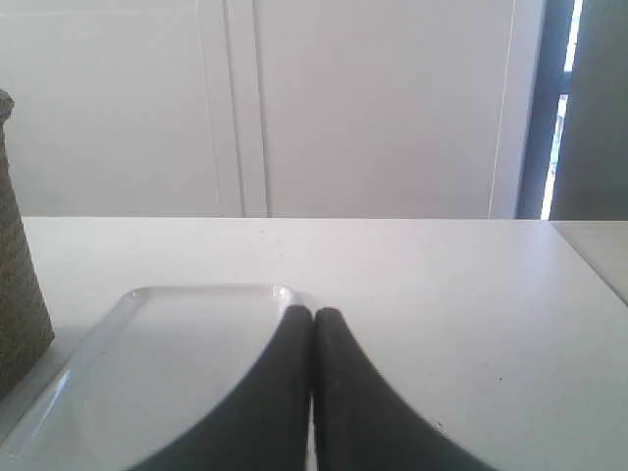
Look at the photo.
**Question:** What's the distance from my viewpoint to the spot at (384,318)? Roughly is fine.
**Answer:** Approx. 490 mm.

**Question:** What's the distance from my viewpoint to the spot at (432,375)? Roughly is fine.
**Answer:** Approx. 410 mm.

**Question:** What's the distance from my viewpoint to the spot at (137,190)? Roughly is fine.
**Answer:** Approx. 1003 mm.

